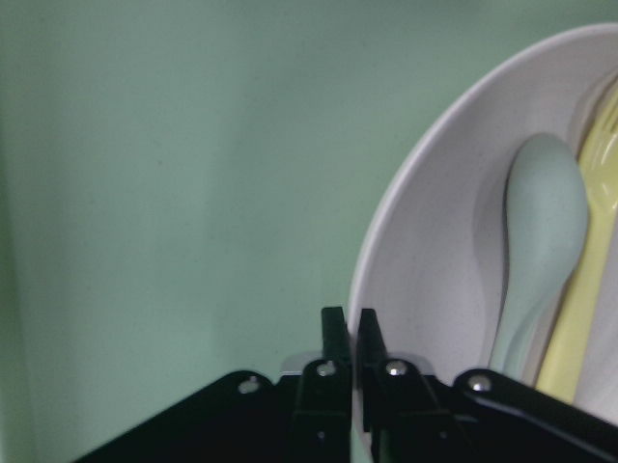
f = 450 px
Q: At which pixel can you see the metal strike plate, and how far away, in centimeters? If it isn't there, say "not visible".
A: not visible
